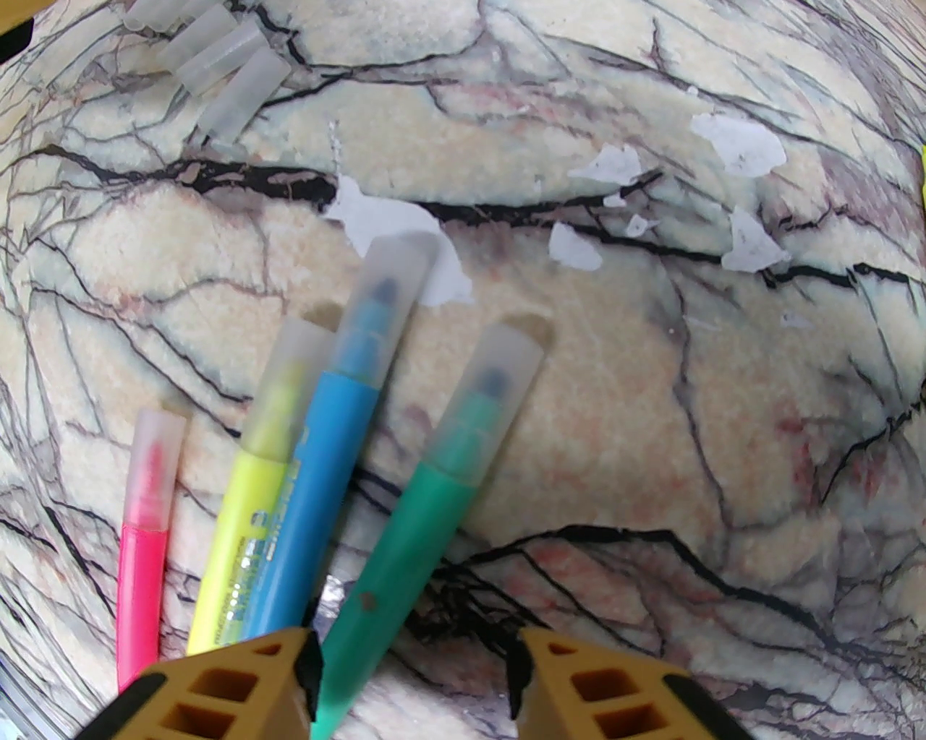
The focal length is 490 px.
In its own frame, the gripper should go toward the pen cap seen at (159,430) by 76 mm left and 13 mm up.
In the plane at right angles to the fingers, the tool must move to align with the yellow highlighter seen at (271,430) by 37 mm left and 20 mm up.
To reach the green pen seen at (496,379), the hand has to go right.
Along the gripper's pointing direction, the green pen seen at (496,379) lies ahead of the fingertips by 46 mm.
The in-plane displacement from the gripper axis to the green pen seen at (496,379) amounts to 17 mm right and 30 mm up.
